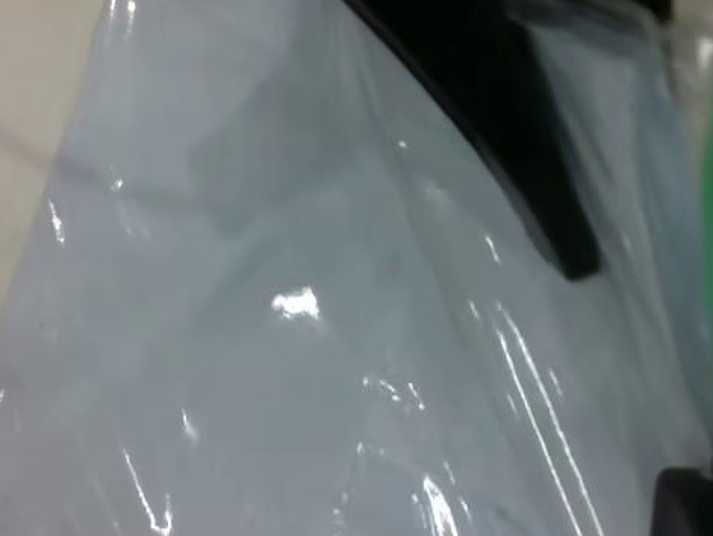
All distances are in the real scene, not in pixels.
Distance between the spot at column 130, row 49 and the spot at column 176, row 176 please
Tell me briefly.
Estimated: 4.2 centimetres.
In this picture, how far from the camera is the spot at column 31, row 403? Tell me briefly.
Roughly 25.4 centimetres from the viewpoint.
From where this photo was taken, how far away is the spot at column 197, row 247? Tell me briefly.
Looks like 25.5 centimetres.
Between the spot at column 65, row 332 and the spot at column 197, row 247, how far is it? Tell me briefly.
Around 4.3 centimetres, point to point.
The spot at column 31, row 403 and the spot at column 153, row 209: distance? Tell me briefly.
approx 6.3 centimetres
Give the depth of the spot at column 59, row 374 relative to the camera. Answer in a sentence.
It's 25.4 centimetres away.
